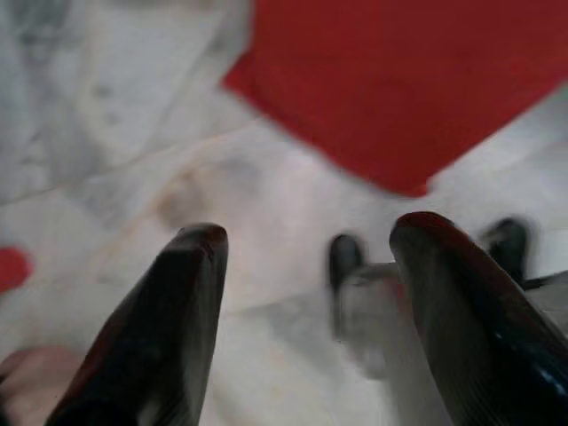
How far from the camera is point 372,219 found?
2.051 ft

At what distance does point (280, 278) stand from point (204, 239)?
57.7cm

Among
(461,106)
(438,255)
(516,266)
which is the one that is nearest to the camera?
(438,255)

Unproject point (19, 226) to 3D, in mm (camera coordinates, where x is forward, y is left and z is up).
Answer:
(748, 561, -30)

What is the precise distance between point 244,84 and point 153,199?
26.5 cm

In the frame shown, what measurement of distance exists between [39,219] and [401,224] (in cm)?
83.1

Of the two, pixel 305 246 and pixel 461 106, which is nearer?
pixel 461 106

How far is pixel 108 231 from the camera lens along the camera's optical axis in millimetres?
687

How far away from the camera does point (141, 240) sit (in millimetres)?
673

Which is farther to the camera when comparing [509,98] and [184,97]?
[184,97]

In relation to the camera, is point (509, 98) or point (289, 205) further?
point (289, 205)

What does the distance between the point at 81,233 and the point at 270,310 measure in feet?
1.331

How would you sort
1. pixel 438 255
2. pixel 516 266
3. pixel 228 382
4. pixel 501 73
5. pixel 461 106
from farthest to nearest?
pixel 228 382
pixel 516 266
pixel 461 106
pixel 501 73
pixel 438 255

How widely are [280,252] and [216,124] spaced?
0.256 m

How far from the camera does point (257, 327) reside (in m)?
0.653

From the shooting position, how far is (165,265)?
6.9cm

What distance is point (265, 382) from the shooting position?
656 mm

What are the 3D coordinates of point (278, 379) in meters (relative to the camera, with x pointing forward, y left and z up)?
(0.653, 0.014, -0.306)

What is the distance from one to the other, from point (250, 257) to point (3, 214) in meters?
0.544

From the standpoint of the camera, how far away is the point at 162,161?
2.139ft

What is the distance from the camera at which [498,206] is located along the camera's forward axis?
23.78 inches

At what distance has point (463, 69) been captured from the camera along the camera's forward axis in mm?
371

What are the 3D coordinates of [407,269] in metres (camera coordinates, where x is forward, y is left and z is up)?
(0.093, -0.032, -0.015)
